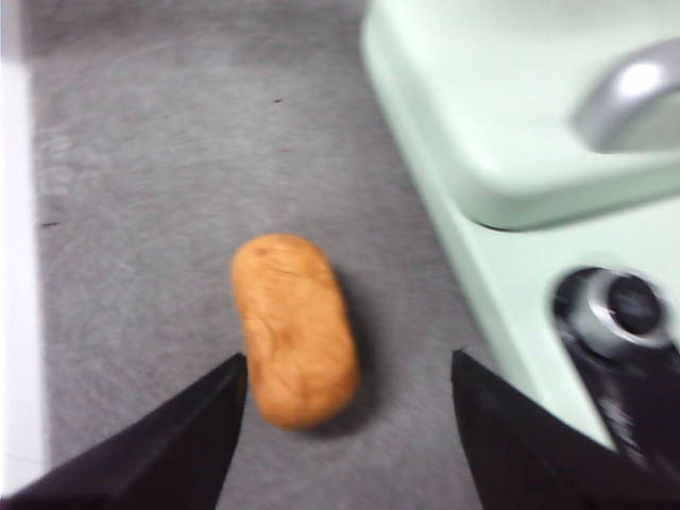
Can u tell how long the orange-brown oval potato at (303, 367) is

89 mm

will need to grip the orange-brown oval potato at (303, 367), how wide is it

44 mm

